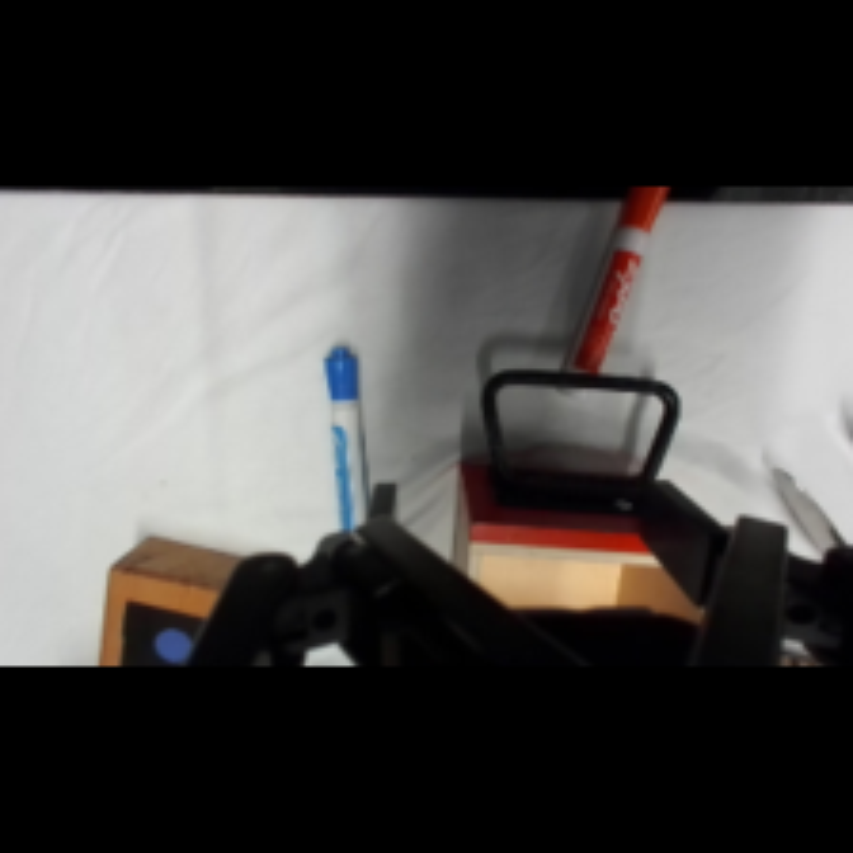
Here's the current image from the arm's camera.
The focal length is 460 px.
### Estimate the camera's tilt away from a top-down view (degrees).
12°.

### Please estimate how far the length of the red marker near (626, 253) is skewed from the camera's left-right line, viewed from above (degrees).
74°.

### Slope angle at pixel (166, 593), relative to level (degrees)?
3°.

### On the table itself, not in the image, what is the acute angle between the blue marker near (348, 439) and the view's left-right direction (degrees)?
86°.

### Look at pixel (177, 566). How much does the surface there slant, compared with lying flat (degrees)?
87°.

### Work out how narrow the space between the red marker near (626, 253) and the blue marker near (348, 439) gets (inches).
4.8 inches.

